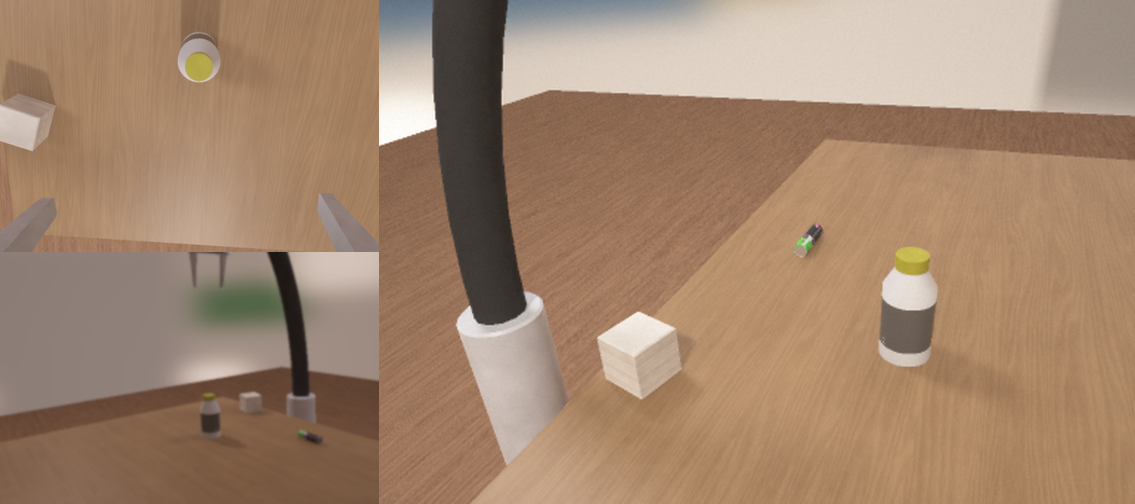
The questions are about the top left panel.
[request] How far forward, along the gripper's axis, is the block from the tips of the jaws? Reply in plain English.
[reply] I'd say 316 millimetres.
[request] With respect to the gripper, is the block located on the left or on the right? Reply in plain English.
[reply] Left, I think.
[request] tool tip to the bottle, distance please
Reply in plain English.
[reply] Close to 266 millimetres.
